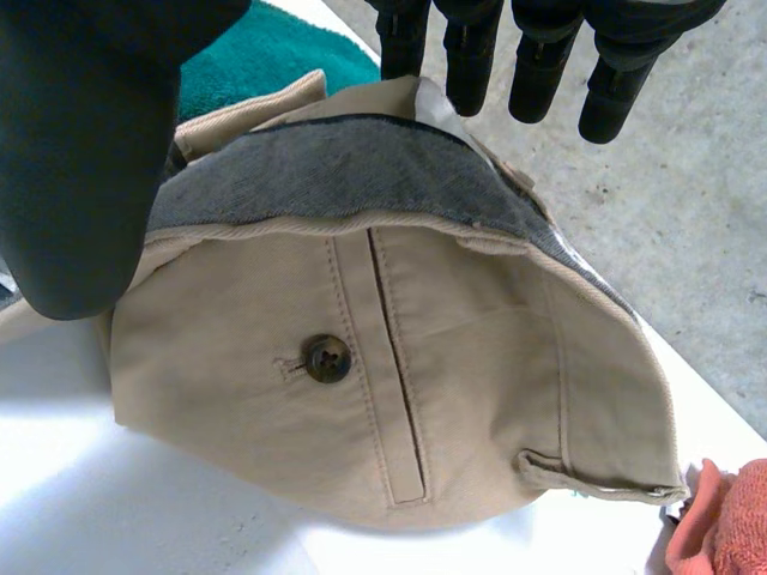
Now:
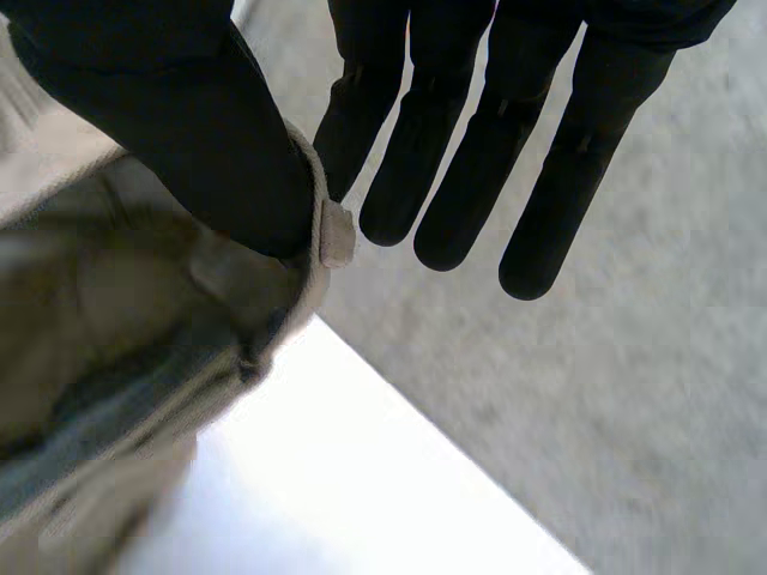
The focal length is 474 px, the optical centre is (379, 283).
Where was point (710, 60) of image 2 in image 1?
out of view
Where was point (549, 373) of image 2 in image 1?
[688, 144]
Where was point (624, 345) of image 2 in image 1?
out of view
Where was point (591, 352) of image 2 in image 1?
[754, 116]
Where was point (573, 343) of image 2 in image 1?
[731, 104]
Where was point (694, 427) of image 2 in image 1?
out of view
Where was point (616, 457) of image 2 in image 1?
[752, 243]
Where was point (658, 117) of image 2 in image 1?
out of view
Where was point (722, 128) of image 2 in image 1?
out of view
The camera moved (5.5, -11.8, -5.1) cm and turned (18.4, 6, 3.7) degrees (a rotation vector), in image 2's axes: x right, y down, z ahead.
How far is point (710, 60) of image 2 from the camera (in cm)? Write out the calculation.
In image 1: out of view, so can't triangulate
Estimated depth ≈ 54.0 cm
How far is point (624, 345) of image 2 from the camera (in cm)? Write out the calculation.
In image 1: out of view, so can't triangulate
Estimated depth ≈ 59.2 cm
